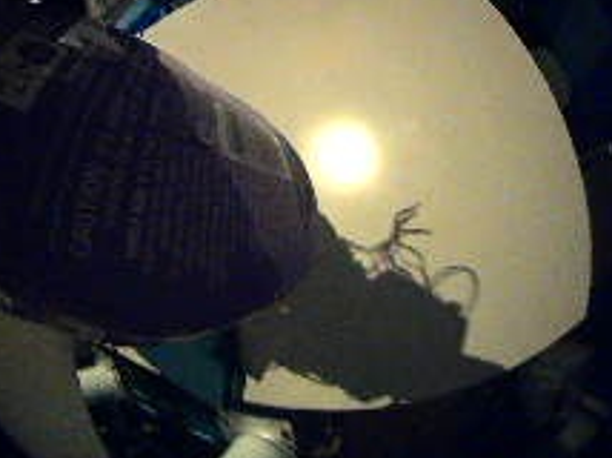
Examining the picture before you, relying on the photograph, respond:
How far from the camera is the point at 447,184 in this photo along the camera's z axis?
0.205 meters

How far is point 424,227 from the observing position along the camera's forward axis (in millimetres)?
212

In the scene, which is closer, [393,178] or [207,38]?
[393,178]

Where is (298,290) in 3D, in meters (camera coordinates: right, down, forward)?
(-0.008, 0.070, 0.243)

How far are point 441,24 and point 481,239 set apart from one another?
1.047 feet

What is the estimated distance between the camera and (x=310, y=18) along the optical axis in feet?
0.779

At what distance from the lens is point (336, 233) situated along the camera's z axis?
0.766ft

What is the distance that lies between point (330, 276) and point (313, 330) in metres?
0.066

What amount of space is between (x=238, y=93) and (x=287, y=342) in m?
0.340

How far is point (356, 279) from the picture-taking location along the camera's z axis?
229mm

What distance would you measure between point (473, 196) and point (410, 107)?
0.127 metres

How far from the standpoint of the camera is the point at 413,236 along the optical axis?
21.5 centimetres

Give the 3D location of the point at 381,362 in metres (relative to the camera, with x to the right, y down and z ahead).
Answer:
(0.083, 0.154, 0.222)

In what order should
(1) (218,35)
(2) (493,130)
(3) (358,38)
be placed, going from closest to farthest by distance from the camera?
(2) (493,130) < (3) (358,38) < (1) (218,35)

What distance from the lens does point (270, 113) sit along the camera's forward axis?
0.251 m

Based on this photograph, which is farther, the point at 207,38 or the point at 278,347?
the point at 207,38

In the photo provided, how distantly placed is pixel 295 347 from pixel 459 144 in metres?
0.299

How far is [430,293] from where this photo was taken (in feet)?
0.692

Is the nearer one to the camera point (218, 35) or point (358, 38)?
point (358, 38)

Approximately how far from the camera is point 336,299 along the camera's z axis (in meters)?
0.233

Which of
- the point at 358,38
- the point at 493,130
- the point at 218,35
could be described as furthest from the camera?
the point at 218,35

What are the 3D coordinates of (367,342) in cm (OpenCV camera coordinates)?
(6.6, 12.7, 22.5)

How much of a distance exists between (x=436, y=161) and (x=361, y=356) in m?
0.231
